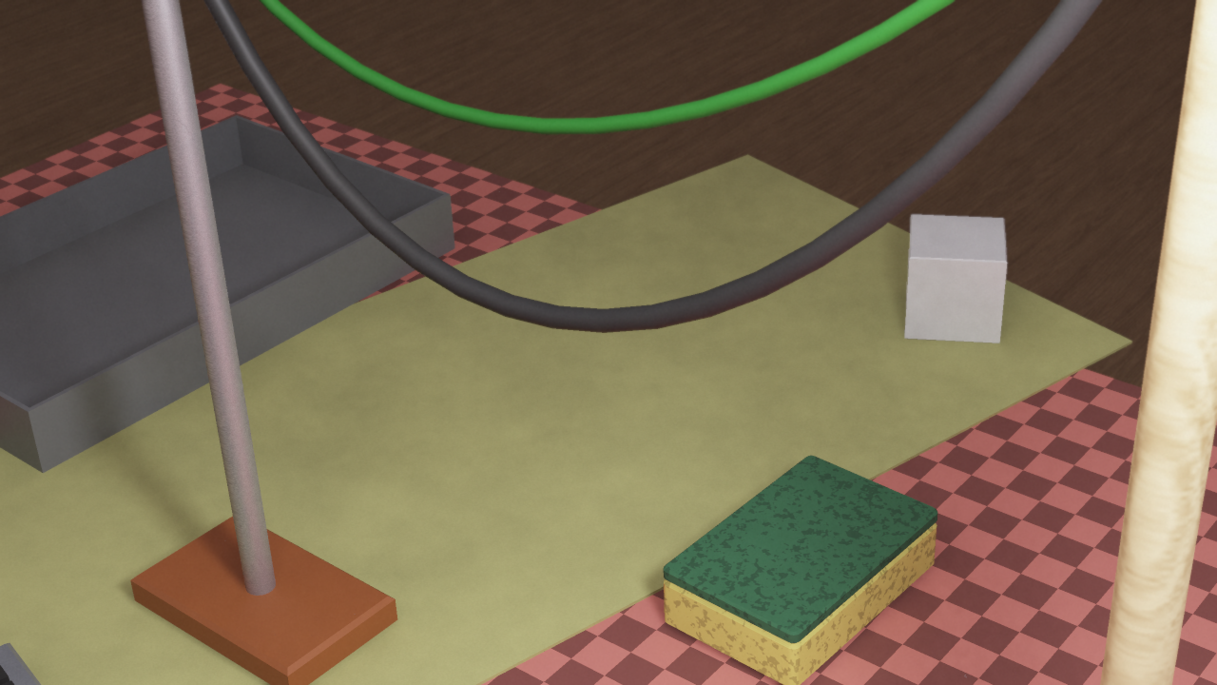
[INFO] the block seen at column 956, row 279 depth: 35.6 in
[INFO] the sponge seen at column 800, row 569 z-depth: 28.4 in
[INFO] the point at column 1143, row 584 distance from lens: 17.2 in
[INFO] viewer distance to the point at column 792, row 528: 29.4 in
